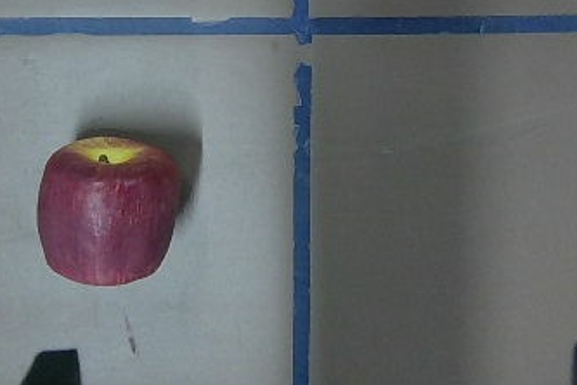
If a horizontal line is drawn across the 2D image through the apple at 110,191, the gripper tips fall below it.
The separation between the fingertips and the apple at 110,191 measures 26.0 cm.
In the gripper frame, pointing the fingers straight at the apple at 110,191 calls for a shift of 9.0 cm left and 2.9 cm down.
